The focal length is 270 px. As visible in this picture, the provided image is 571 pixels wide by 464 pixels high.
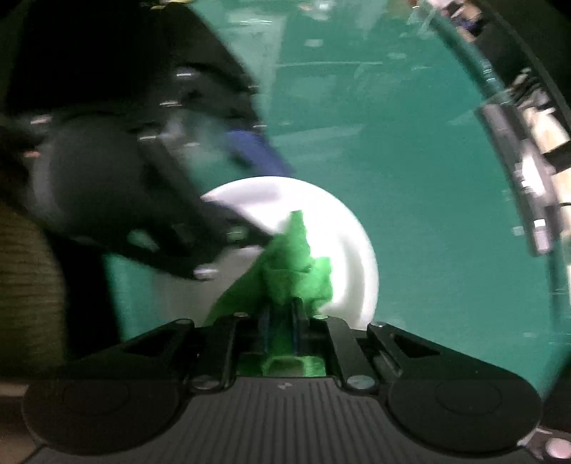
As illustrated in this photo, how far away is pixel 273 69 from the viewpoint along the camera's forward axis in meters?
0.22

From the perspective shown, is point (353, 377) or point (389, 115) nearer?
point (353, 377)

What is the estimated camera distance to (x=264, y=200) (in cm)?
14.9

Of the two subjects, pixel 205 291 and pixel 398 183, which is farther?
pixel 398 183

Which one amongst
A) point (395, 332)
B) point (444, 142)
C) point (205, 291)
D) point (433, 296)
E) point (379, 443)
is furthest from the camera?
point (444, 142)

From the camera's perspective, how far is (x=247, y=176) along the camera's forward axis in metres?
0.20

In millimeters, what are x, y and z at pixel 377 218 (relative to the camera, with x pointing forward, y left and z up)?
(209, -77, 19)

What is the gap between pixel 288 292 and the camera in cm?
13.8

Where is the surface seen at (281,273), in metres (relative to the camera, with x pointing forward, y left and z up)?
(0.142, 0.001, -0.017)

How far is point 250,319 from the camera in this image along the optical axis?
0.10m

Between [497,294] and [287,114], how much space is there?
29.0 cm

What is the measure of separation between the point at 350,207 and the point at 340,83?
13.5cm

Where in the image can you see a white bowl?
(353,246)

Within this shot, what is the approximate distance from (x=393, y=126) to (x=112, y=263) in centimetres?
28.1

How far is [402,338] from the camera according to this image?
78mm

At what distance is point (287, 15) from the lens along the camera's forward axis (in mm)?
243

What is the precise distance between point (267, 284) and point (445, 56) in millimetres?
429

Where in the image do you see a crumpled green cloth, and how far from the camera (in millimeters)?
[296,263], 147 millimeters

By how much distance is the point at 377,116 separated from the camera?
0.751 feet
